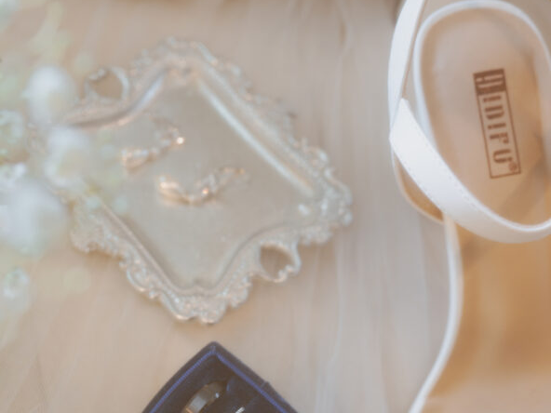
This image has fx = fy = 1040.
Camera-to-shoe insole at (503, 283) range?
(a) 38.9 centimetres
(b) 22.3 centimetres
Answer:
(a) 38.9 centimetres
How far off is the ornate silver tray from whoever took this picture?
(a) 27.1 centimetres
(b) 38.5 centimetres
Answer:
(b) 38.5 centimetres
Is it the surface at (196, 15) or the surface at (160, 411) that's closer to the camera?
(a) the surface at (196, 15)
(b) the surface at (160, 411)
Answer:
(b) the surface at (160, 411)
